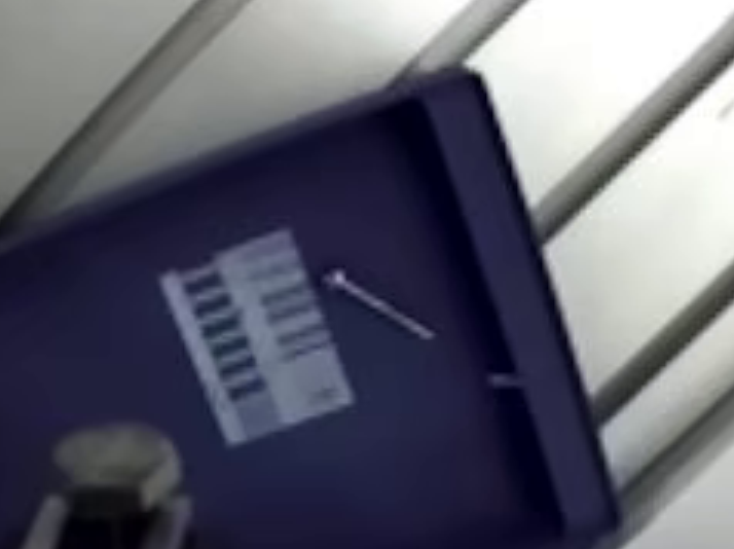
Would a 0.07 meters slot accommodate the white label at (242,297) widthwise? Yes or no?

yes

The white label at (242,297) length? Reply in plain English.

It measures roughly 0.050 meters.

